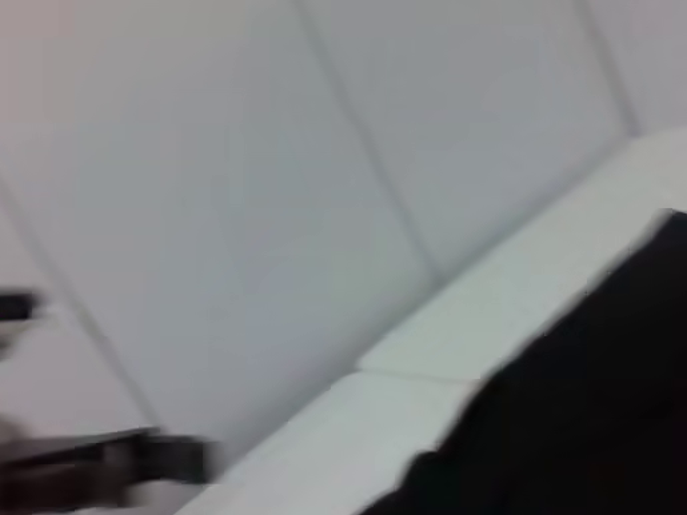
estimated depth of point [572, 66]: 1116 millimetres.
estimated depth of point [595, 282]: 796 millimetres.
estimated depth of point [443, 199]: 1031 millimetres.
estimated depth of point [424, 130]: 1015 millimetres.
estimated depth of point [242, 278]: 919 millimetres.
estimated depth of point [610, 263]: 819 millimetres.
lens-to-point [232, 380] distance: 917 millimetres.
